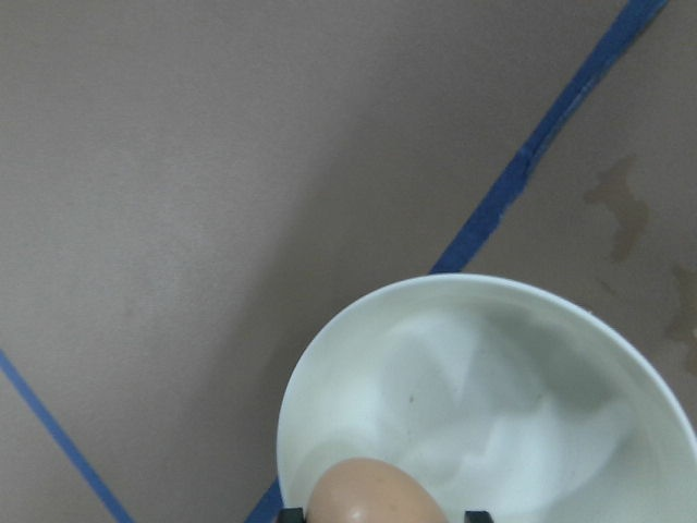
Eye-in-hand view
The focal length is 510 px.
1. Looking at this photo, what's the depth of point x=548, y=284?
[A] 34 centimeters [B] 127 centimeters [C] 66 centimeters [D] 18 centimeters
[D] 18 centimeters
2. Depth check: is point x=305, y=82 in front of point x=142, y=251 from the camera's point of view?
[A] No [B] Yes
[B] Yes
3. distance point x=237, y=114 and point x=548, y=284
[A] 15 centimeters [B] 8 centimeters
[A] 15 centimeters
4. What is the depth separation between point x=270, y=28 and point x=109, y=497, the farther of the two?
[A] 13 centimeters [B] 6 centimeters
[B] 6 centimeters
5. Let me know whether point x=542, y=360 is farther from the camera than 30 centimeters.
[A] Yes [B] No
[B] No
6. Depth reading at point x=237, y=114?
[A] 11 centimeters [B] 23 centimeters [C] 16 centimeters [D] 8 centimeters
[B] 23 centimeters
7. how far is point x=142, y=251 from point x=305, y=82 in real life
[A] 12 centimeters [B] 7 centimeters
[A] 12 centimeters
